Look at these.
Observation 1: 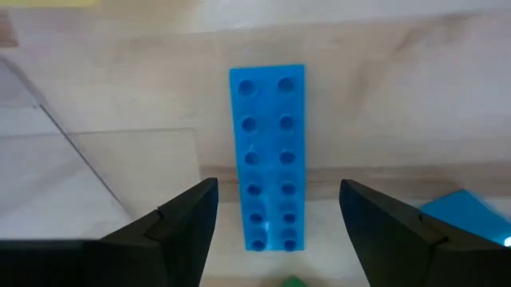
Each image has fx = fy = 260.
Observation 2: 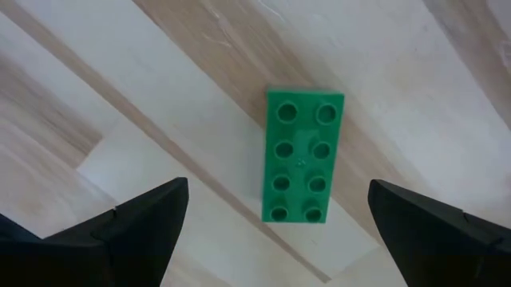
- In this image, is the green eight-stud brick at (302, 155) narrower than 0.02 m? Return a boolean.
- False
